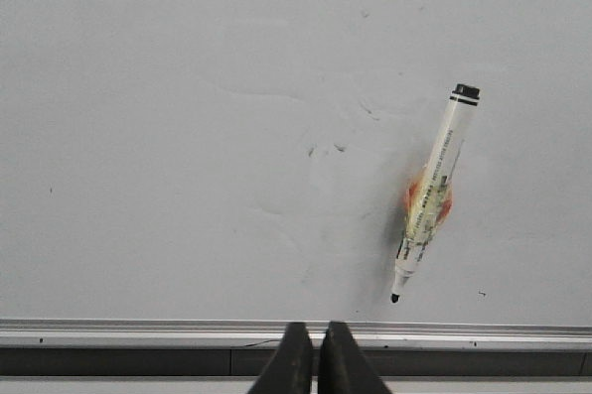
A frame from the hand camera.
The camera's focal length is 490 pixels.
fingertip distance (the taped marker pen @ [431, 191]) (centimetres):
18.1
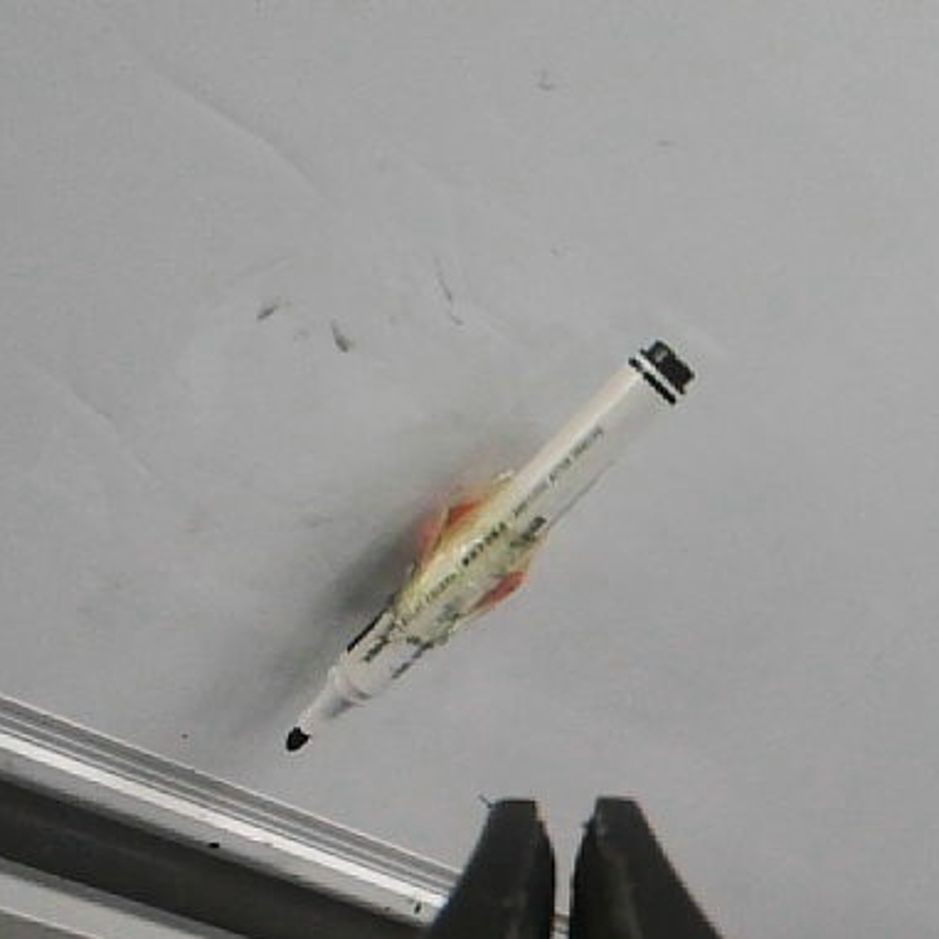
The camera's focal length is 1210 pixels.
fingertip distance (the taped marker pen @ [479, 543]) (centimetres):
17.3
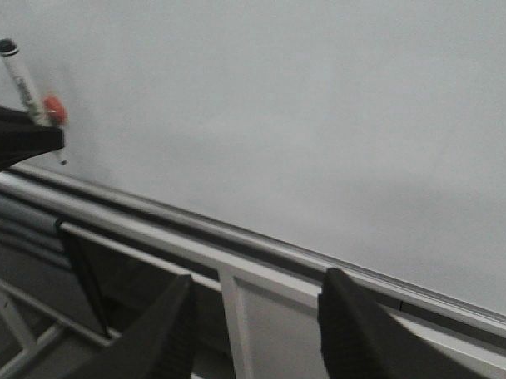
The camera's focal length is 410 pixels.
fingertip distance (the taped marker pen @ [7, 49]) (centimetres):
33.8
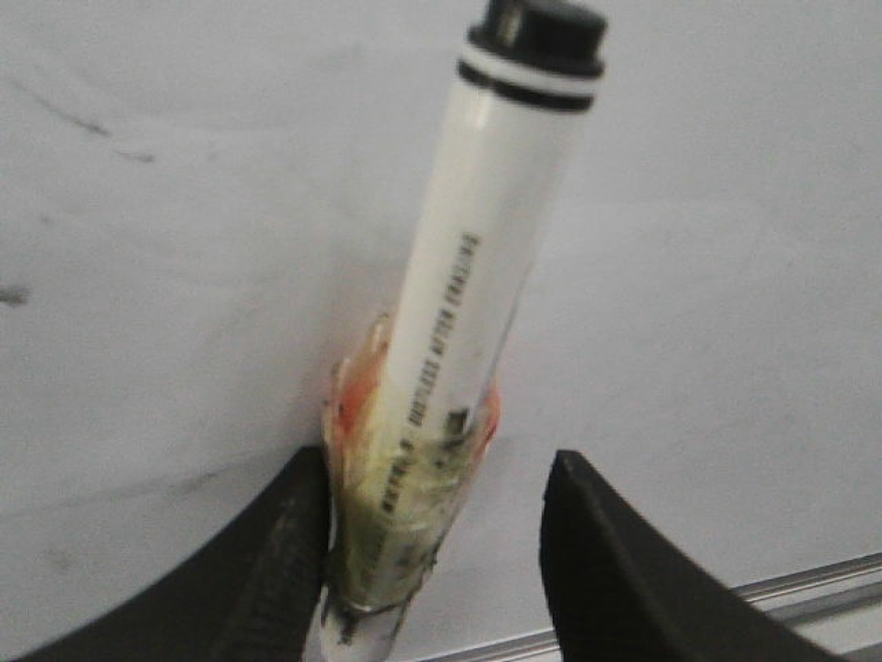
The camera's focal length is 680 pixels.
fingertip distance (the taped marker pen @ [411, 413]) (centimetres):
3.1
